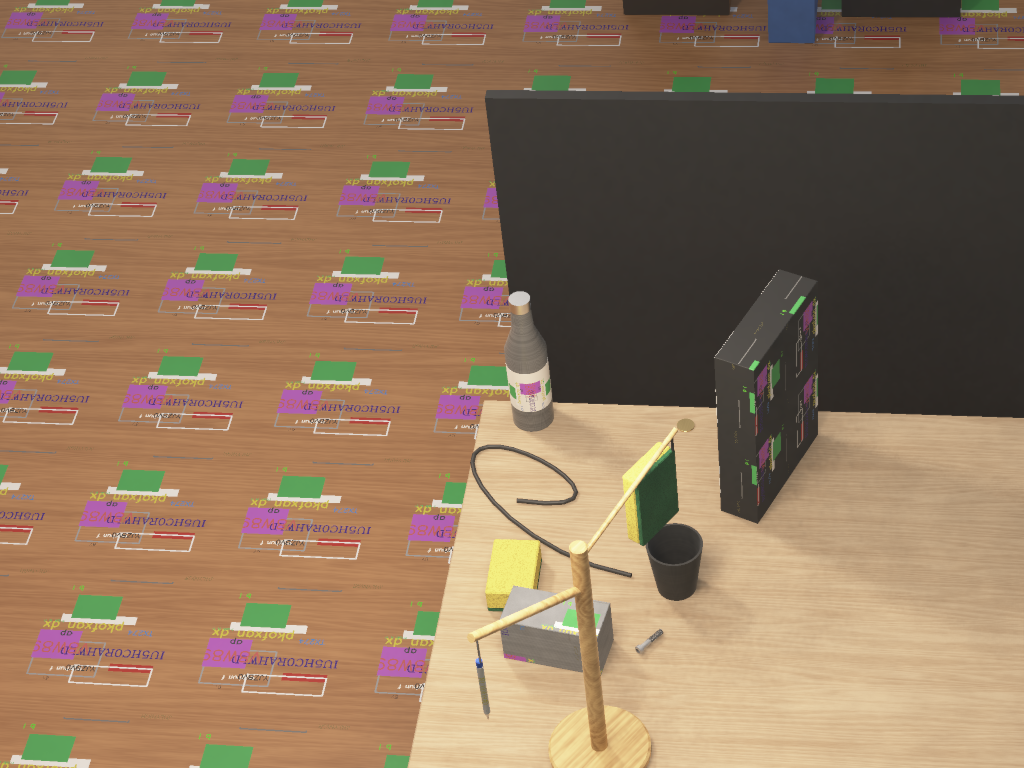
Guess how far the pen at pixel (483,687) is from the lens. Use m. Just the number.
2.61
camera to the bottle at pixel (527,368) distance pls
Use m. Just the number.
3.24
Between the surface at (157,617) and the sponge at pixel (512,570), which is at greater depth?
surface at (157,617)
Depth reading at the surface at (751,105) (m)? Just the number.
3.31
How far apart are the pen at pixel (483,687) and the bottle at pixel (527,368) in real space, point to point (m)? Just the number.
0.73
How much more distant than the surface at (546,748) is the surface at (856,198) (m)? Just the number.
0.48
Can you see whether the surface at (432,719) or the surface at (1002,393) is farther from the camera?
surface at (1002,393)
